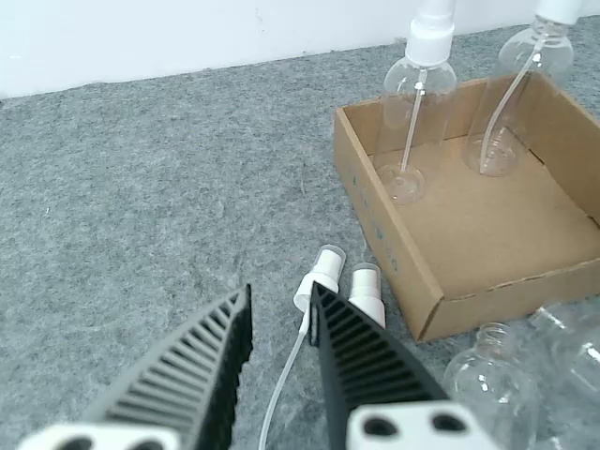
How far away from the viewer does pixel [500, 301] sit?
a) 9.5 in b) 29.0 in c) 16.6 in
a)

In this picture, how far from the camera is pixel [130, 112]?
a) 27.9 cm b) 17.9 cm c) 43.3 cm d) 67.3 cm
c)

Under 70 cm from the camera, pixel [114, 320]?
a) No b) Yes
b)

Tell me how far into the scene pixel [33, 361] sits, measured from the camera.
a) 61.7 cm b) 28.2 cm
b)

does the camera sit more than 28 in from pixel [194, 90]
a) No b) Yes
a)

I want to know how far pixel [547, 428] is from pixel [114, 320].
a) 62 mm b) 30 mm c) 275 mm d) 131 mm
c)

